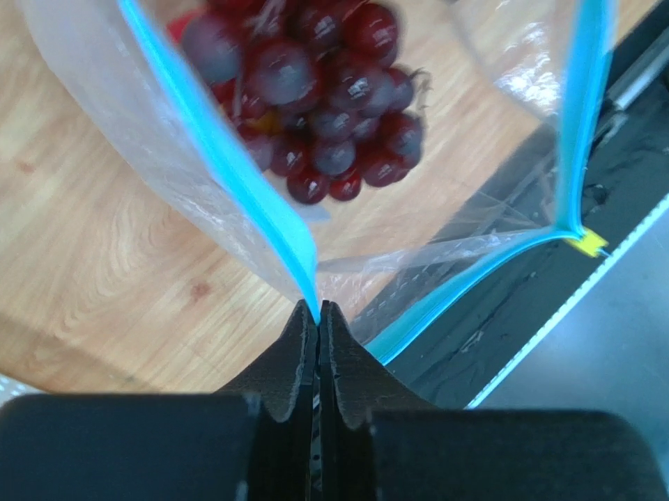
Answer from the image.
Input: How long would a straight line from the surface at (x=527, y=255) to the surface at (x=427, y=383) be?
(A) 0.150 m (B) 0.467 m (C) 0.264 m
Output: A
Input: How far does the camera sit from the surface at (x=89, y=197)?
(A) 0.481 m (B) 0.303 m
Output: B
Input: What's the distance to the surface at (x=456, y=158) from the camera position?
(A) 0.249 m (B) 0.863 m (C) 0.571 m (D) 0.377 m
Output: D
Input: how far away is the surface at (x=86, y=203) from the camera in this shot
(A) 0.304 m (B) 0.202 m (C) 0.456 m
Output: A
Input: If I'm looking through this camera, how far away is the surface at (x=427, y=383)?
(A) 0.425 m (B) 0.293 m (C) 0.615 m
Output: A
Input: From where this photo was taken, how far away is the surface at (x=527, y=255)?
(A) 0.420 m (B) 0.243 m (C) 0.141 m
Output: A
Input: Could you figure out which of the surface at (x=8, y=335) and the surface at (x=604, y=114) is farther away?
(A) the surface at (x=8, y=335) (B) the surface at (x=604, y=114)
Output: B
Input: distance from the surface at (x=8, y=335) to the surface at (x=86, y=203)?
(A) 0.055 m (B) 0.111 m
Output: B
